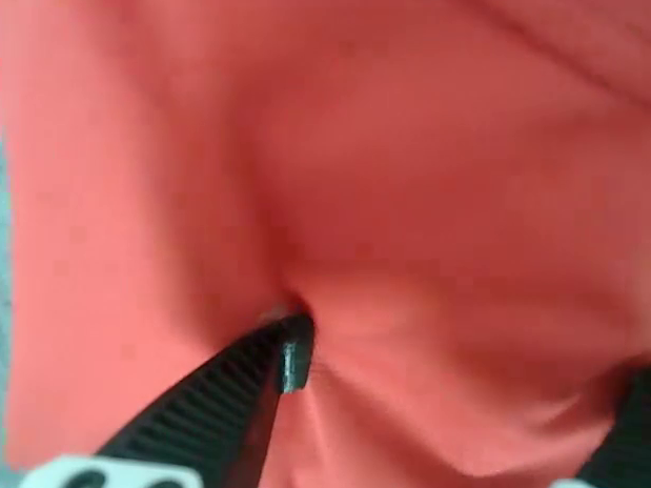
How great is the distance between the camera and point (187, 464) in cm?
8.1

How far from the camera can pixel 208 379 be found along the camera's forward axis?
0.100 meters

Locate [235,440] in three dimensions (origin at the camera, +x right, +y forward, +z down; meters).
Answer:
(-0.016, 0.087, 0.036)

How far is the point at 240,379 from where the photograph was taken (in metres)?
0.102

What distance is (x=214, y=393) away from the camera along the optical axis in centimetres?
9.7

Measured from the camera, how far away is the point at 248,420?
9.3 cm

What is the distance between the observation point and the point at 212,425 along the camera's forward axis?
0.090 metres

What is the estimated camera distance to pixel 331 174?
0.338 feet

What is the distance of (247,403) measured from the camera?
96 millimetres

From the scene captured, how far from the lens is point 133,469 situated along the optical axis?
0.239 feet
